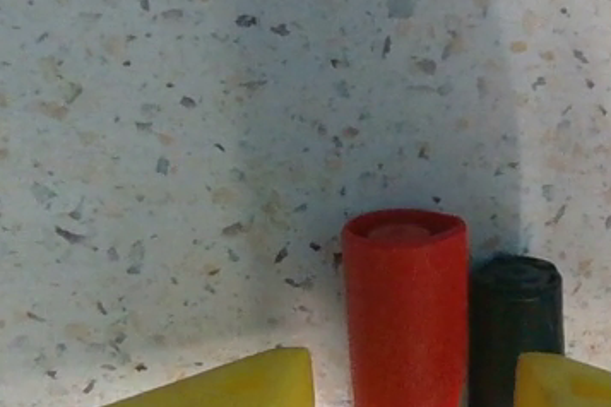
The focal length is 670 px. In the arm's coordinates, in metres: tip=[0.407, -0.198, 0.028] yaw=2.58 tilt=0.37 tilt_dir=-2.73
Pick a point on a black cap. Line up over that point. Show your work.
Black cap: pixel (516, 296)
Going straight down, the gripper lands at: (412, 387)
Offset right in the picture ≈ 0.016 m
Offset up in the picture ≈ 0.011 m
Picture right, in the arm's axes = (cos(yaw), sin(yaw)) = (cos(2.58), sin(2.58)) = (-0.846, 0.533)
Picture up, in the arm's axes = (-sin(yaw), cos(yaw)) = (-0.533, -0.846)
Move = offset right × picture right + offset up × picture up = 0.016 × (-0.846, 0.533) + 0.011 × (-0.533, -0.846) = (-0.019, -0.001) m
New position = tip + move = (0.407, -0.198) + (-0.019, -0.001) = (0.388, -0.199) m
Distance to move = √((-0.019)² + (-0.001)²) = 0.019 m
Lined up before moving (within 0.02 m)? 0.019 < 0.02, so yes
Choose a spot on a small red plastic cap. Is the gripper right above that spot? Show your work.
Small red plastic cap: pixel (406, 255)
Going straight down, the gripper lands at: (412, 387)
Offset right in the picture ≈ -0.001 m
Offset up in the picture ≈ 0.020 m
Picture right, in the arm's axes = (cos(yaw), sin(yaw)) = (cos(2.58), sin(2.58)) = (-0.846, 0.533)
Picture up, in the arm's axes = (-sin(yaw), cos(yaw)) = (-0.533, -0.846)
Move = offset right × picture right + offset up × picture up = -0.001 × (-0.846, 0.533) + 0.020 × (-0.533, -0.846) = (-0.010, -0.017) m
New position = tip + move = (0.407, -0.198) + (-0.010, -0.017) = (0.397, -0.215) m
Distance to move = √((-0.010)² + (-0.017)²) = 0.01972 m
Lined up (within 0.02 m)? 0.01972 < 0.02, so yes
